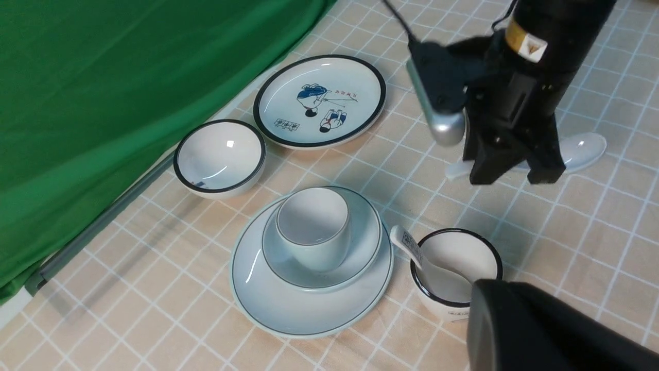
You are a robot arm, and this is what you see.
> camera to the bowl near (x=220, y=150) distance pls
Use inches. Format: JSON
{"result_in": 23.7}
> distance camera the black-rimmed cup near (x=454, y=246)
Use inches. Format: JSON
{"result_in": 17.5}
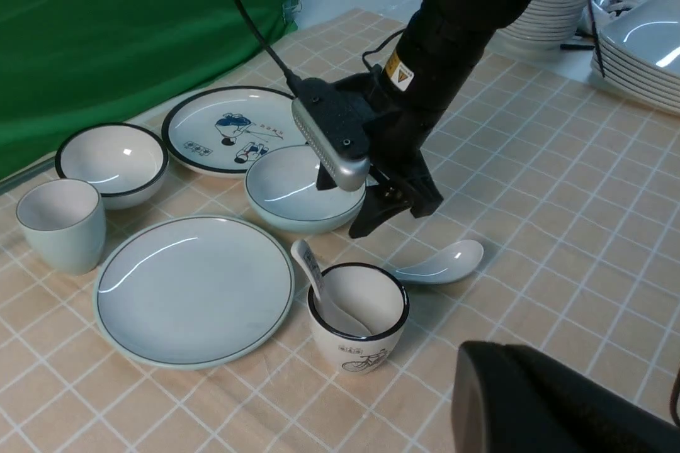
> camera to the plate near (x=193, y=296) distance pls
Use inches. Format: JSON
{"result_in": 20.7}
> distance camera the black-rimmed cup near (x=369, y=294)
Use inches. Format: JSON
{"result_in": 18.5}
